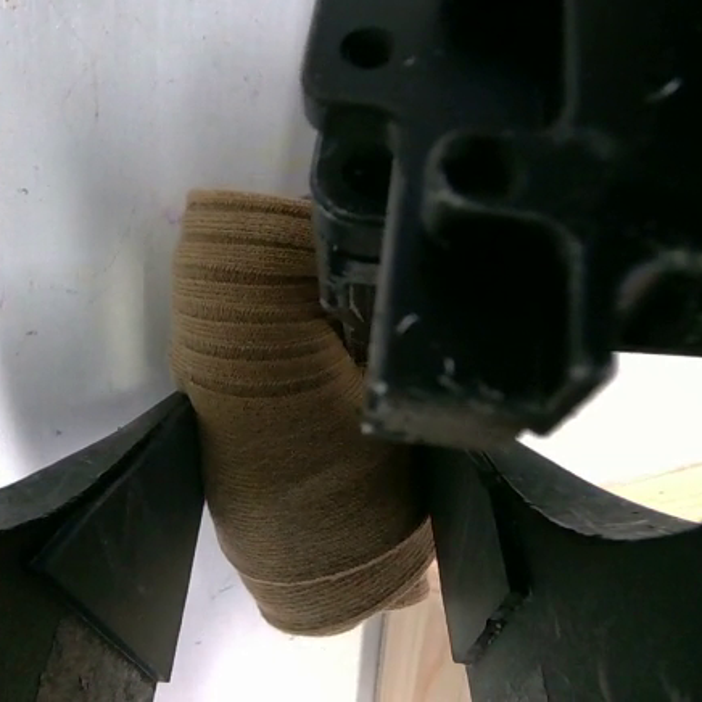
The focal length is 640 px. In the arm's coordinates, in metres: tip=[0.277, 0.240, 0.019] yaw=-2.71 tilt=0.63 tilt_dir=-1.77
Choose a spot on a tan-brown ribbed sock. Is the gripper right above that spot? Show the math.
Tan-brown ribbed sock: at (314, 501)
Where the gripper would land: (314, 391)
Gap right in the image ≈ -0.011 m
Gap up in the image ≈ -0.006 m
Image right, in the arm's axes = (cos(yaw), sin(yaw)) = (cos(-2.71), sin(-2.71)) = (-0.908, -0.418)
Image up, in the arm's axes = (-sin(yaw), cos(yaw)) = (0.418, -0.908)
Move = gap right × image right + gap up × image up = -0.011 × (-0.908, -0.418) + (-0.006) × (0.418, -0.908) = (0.007, 0.010) m
Target = tip + move = (0.277, 0.240) + (0.007, 0.010) = (0.284, 0.250) m
Distance to move = √(0.007² + 0.010²) = 0.012 m
Lined up (within 0.02 m)? 0.012 < 0.02, so yes
